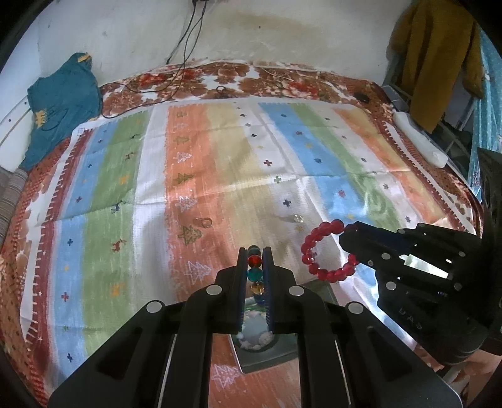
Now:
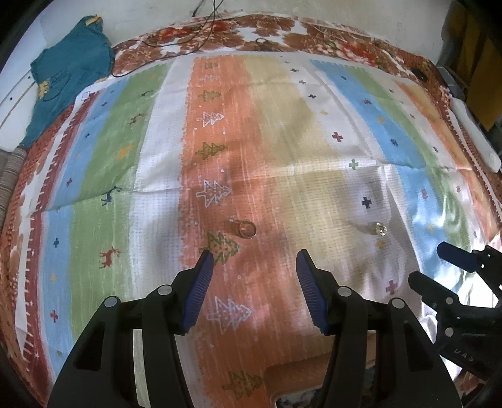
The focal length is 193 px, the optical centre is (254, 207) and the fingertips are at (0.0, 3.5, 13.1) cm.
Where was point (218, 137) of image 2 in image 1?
[187, 169]
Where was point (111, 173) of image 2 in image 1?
[115, 193]
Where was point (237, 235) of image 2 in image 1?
[201, 226]
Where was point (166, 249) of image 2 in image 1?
[158, 237]
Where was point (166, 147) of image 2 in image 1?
[154, 176]
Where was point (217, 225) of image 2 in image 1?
[188, 221]
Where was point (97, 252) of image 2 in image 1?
[108, 243]
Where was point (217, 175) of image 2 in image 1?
[187, 193]
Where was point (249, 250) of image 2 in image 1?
[208, 235]
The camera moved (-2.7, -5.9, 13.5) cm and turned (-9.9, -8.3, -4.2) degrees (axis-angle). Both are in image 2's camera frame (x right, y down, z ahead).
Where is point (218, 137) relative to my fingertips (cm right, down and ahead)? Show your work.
Match in image 1: (187, 169)
Lens distortion: small
Without the rotation = (187, 169) rotated by (9.9, 8.3, 4.2) degrees = (219, 131)
Disparity in y = 131 - 137 = -6 px, too small to triangulate
Depth by eye ≈ 26.0 cm
Right of the camera ≈ -5.2 cm
Down from the camera ≈ -10.0 cm
From the fingertips = (right, down, depth) - fingertips = (-5.2, -10.0, 26.0) - (0.0, 3.5, 13.1) = (-5.2, -13.5, 12.9) cm
Would closing now pinch that exact spot? no
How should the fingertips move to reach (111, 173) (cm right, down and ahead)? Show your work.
Match in image 1: (115, 193)
Lens distortion: too large to triangulate
Depth by eye ≈ 22.5 cm
Right of the camera ≈ -21.2 cm
Down from the camera ≈ -5.0 cm
From the fingertips = (right, down, depth) - fingertips = (-21.2, -5.0, 22.5) - (0.0, 3.5, 13.1) = (-21.2, -8.5, 9.4) cm
Would closing now pinch that exact spot? no
